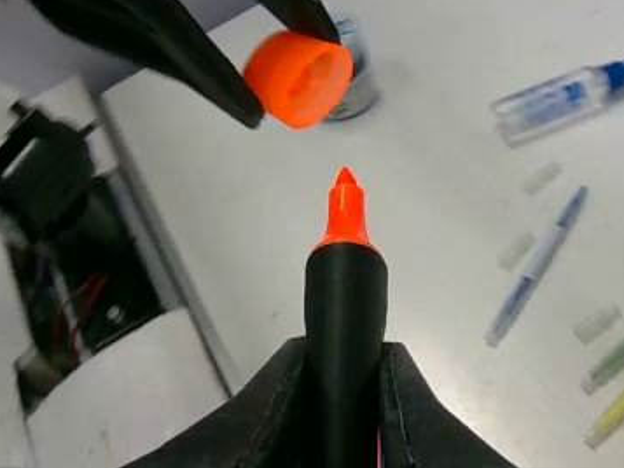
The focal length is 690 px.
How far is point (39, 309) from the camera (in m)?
0.586
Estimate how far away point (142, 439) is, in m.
0.479
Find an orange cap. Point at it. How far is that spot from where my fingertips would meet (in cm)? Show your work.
Where the fingertips would meet: at (344, 355), depth: about 14.9 cm
Orange cap: at (296, 72), depth: about 18.8 cm
Forward = object depth - fingertip depth = 18.8 - 14.9 = 3.9 cm
Right of the fingertips: about -1.5 cm
Down from the fingertips: about -7.3 cm
Straight-line distance = sqrt(forward^2 + right^2 + down^2) = sqrt(3.9^2 + (-1.5)^2 + (-7.3)^2) = 8.4 cm
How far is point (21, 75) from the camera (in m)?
0.753
